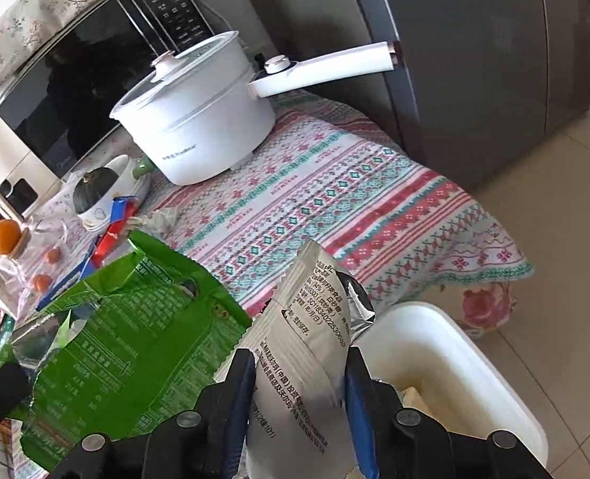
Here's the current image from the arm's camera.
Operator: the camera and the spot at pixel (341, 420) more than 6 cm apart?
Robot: yes
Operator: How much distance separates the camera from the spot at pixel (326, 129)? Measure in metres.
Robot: 0.462 m
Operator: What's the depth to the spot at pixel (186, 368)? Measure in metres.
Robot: 0.186 m
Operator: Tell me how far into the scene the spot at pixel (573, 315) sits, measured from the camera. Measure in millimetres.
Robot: 409 mm
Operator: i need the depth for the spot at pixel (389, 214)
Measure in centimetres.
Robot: 31.2 cm
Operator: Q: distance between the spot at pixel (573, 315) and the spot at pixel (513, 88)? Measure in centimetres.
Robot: 44.3 cm
